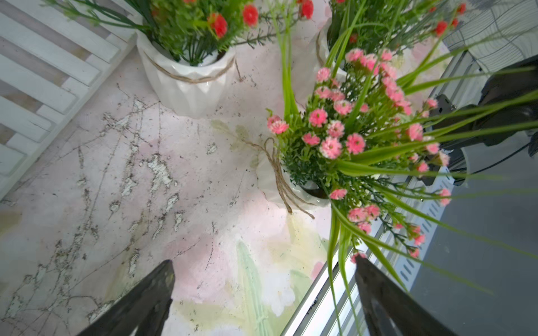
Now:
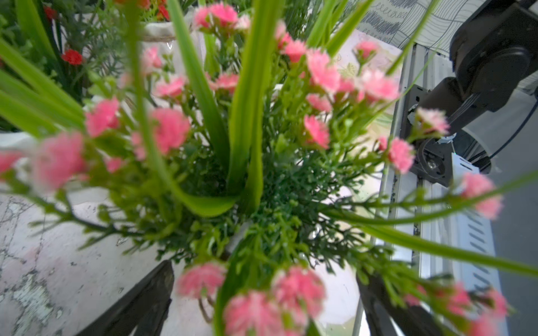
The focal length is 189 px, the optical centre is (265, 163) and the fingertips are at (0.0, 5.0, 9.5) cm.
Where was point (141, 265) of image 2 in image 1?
[222, 172]
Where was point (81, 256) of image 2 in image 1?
[185, 153]
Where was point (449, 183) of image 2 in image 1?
[429, 184]
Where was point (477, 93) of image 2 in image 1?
[484, 129]
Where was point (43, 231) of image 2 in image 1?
[159, 128]
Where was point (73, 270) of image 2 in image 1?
[181, 161]
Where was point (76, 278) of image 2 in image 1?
[183, 166]
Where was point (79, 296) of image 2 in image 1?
[186, 178]
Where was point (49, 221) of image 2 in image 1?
[162, 122]
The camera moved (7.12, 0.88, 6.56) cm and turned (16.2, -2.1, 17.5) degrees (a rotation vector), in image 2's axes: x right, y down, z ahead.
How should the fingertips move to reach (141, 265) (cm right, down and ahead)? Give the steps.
In image 1: (222, 172)
Lens distortion: small
With the camera's turn undone = (222, 172) rotated by (-16.2, 2.1, -17.5) degrees = (240, 239)
Shift in x = 240 - 141 = 99 px
Pixels from centre = 240 - 265 = -25 px
Depth = (focal length × move right - pixels from centre × move ahead) / shift = (189 × 7.12 - (-25) × 6.56) / 99 = (1345.68 - (-164)) / 99 = 1509.68 / 99 = 15.2 cm
Right of the camera ≈ -10.0 cm
Down from the camera ≈ 7.7 cm
From the fingertips = (right, down, depth) - fingertips = (-10.0, 7.7, 15.2) - (0.0, 5.0, 9.5) = (-10.0, 2.7, 5.7) cm
Between the fingers? no
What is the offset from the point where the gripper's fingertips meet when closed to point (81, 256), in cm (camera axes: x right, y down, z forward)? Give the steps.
In image 1: (185, 153)
Lens distortion: small
With the camera's turn undone = (185, 153) rotated by (-16.2, 2.1, -17.5) degrees = (199, 231)
Shift in x = 199 - 81 = 118 px
Pixels from centre = 199 - 265 = -66 px
Depth = (focal length × move right - pixels from centre × move ahead) / shift = (189 × 7.12 - (-66) × 6.56) / 118 = (1345.68 - (-432.96)) / 118 = 1778.64 / 118 = 15.1 cm
Right of the camera ≈ -14.8 cm
Down from the camera ≈ 7.0 cm
From the fingertips = (right, down, depth) - fingertips = (-14.8, 7.0, 15.1) - (0.0, 5.0, 9.5) = (-14.8, 2.0, 5.6) cm
Between the fingers? no
